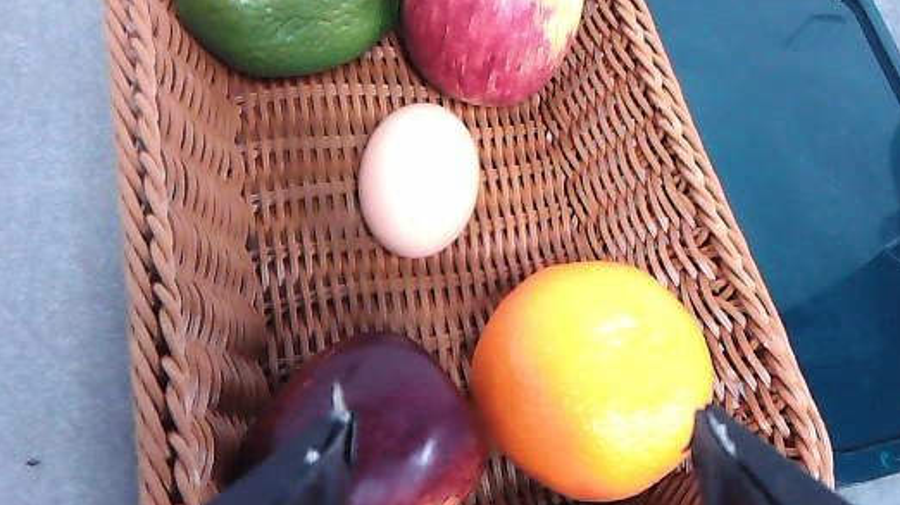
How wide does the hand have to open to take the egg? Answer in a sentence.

The estimated width of the egg is 4.2 centimeters.

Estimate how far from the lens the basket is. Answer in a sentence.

The basket has a depth from the camera of 22.7 centimeters.

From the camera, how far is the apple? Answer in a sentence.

The apple appears at a camera distance of 28.3 centimeters.

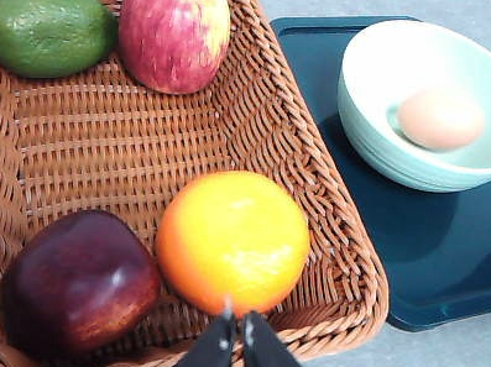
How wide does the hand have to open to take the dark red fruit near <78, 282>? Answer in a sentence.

The estimated width of the dark red fruit near <78, 282> is 7.0 centimeters.

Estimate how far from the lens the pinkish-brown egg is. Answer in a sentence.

The pinkish-brown egg has a depth from the camera of 42.3 centimeters.

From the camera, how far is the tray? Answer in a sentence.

The tray appears at a camera distance of 37.8 centimeters.

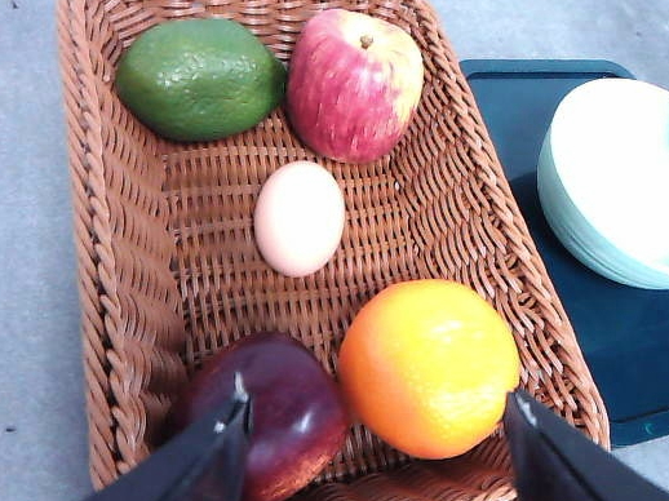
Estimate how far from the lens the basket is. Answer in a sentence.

The basket has a depth from the camera of 22.6 centimeters.

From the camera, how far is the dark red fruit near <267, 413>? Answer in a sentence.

The dark red fruit near <267, 413> appears at a camera distance of 20.7 centimeters.

